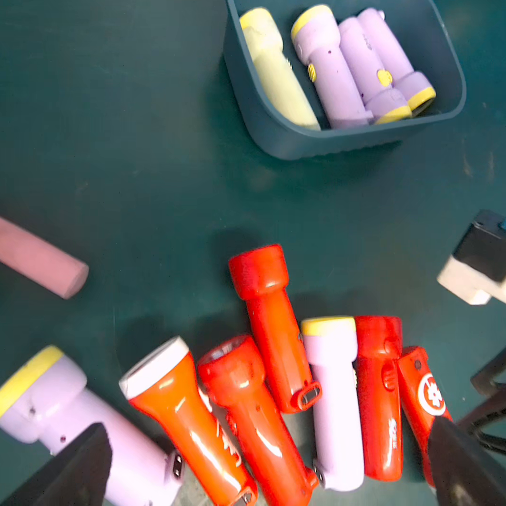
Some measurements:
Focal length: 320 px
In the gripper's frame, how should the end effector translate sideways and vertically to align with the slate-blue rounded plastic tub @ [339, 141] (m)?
It's 0.065 m to the right and 0.032 m up in the gripper's frame.
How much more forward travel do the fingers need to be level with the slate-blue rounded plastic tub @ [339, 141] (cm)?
Something like 22.8 cm.
